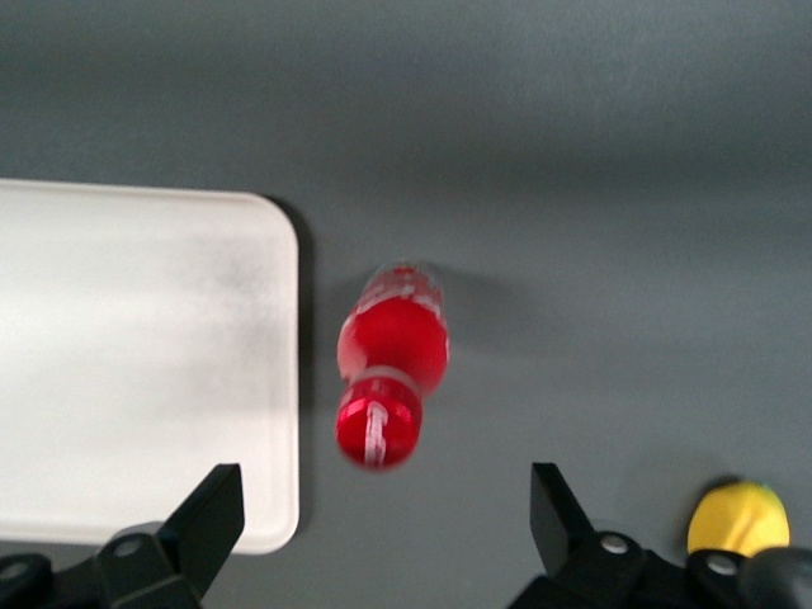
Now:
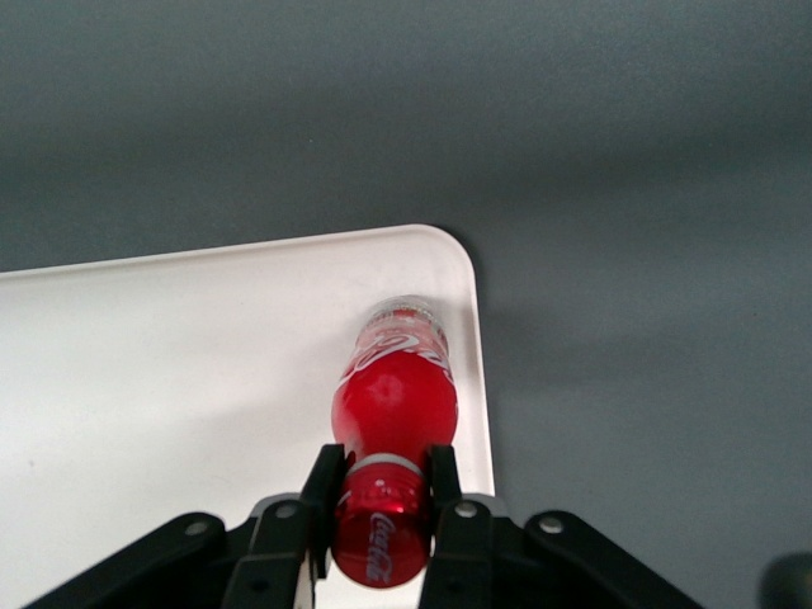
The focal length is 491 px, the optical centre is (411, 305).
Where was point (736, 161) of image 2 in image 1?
[557, 189]
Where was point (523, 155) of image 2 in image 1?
[362, 148]
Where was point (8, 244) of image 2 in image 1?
out of view
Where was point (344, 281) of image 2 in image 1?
[182, 236]
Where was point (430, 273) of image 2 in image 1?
[263, 243]
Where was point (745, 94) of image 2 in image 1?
[574, 128]
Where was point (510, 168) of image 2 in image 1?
[349, 157]
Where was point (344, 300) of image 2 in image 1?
[181, 254]
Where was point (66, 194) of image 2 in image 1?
out of view
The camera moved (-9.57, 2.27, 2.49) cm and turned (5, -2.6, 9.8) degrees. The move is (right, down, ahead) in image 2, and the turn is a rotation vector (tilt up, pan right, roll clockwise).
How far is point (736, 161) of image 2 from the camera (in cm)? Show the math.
In image 1: (557, 189)
Lens distortion: small
Corrected for the turn = (557, 189) rotated by (-5, 2.6, -9.8) degrees = (560, 207)
Parallax in x = 560 - 736 = -176 px
Pixels from centre = 560 - 411 = 149 px
Depth = (focal length * move right - pixels from centre * move ahead) / parallax = (491 * (-9.57) - 149 * 2.49) / (-176) = (-4698.87 - 371.01) / (-176) = -5069.88 / (-176) = 28.8 cm
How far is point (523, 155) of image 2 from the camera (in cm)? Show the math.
In image 1: (362, 148)
Lens distortion: small
Corrected for the turn = (362, 148) rotated by (-5, 2.6, -9.8) degrees = (364, 203)
Parallax in x = 364 - 523 = -159 px
Pixels from centre = 364 - 411 = -47 px
Depth = (focal length * move right - pixels from centre * move ahead) / parallax = (491 * (-9.57) - (-47) * 2.49) / (-159) = (-4698.87 - (-117.03)) / (-159) = -4581.84 / (-159) = 28.8 cm
